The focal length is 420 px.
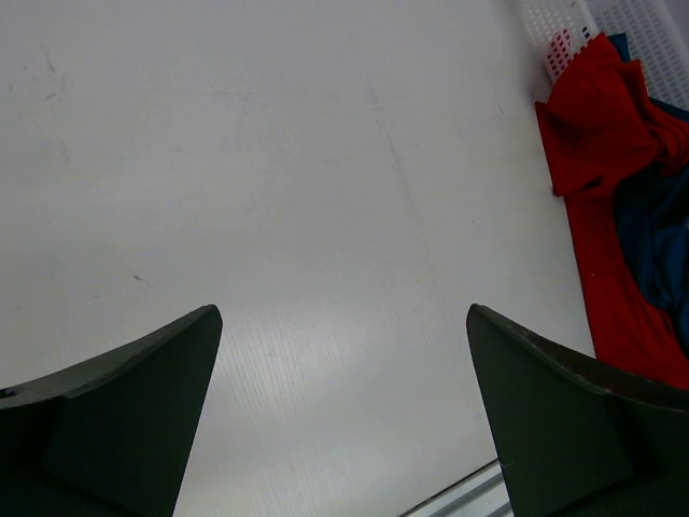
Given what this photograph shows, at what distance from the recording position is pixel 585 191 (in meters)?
0.597

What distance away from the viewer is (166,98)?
0.404 meters

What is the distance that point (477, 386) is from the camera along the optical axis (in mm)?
463

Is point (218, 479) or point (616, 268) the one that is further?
point (616, 268)

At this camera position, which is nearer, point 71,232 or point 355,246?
point 71,232

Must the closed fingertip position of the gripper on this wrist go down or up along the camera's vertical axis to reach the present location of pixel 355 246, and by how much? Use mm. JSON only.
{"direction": "up", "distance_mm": 37}

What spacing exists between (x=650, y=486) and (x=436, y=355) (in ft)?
1.307

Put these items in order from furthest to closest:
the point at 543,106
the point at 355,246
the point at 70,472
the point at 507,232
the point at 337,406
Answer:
the point at 543,106, the point at 507,232, the point at 355,246, the point at 337,406, the point at 70,472

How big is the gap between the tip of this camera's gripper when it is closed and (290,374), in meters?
0.254

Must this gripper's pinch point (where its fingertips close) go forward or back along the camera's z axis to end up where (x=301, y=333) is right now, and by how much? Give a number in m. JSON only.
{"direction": "forward", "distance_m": 0.249}

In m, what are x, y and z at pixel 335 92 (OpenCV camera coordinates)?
(-0.013, -0.201, 0.490)

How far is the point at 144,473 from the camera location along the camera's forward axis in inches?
3.72

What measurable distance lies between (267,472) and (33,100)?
0.373 metres

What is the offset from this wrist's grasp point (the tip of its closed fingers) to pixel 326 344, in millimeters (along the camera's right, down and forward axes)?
(-17, 58, 257)

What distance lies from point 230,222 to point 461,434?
31.9 centimetres

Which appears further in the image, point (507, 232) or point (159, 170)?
point (507, 232)

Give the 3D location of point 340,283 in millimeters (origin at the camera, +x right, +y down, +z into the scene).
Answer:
(-6, 19, 428)

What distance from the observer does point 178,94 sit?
41.0cm

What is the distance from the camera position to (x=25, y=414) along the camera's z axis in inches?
2.35

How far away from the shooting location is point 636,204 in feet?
2.019

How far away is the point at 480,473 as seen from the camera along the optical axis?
0.439m

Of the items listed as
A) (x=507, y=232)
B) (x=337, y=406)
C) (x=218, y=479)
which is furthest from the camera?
(x=507, y=232)

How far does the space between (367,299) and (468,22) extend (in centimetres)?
47.7

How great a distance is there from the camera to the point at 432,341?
455 millimetres

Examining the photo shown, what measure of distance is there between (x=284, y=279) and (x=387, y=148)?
208mm

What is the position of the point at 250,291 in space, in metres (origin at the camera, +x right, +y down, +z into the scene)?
(-0.088, 0.024, 0.389)

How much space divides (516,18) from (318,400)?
681 millimetres
